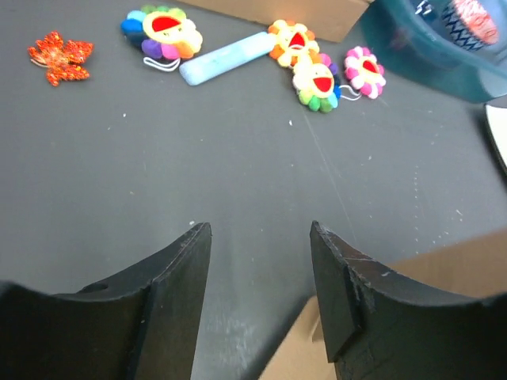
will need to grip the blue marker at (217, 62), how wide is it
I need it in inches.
0.9
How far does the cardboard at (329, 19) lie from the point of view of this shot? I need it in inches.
15.2
